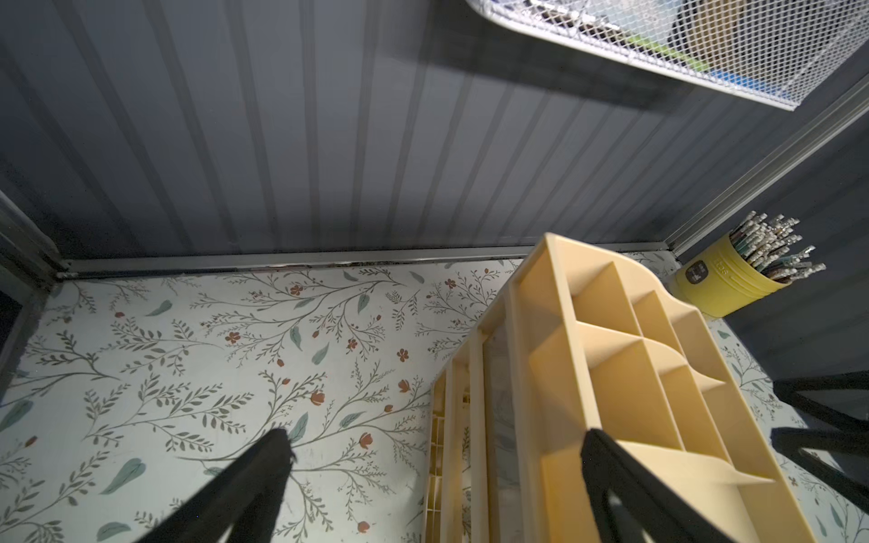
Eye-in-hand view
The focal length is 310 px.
From the end effector fingertips to the beige organizer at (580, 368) it is 0.081 meters.
